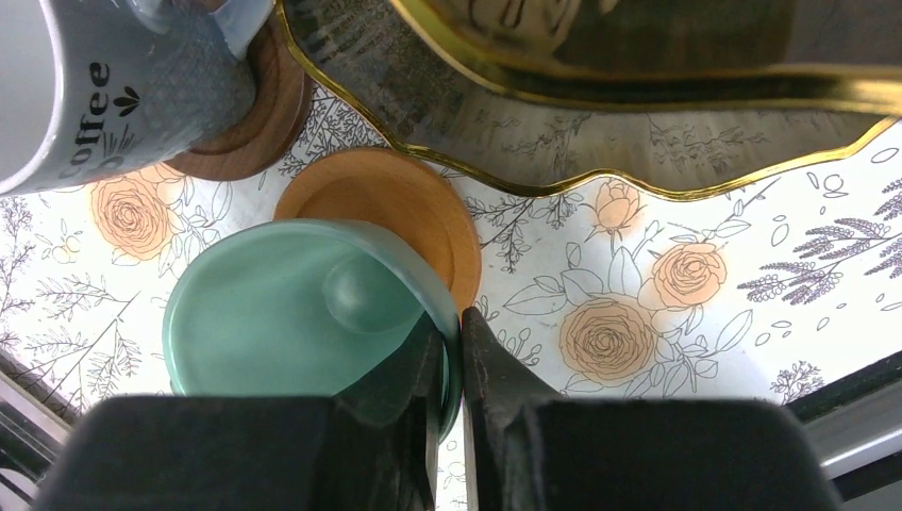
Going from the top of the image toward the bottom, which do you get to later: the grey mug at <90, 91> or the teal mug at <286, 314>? The teal mug
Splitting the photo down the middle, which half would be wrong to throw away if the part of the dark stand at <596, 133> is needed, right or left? Right
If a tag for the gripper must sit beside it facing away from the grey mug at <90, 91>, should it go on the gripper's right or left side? Right
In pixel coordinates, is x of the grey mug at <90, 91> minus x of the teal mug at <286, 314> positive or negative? Negative
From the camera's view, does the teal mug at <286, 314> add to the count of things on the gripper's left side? Yes
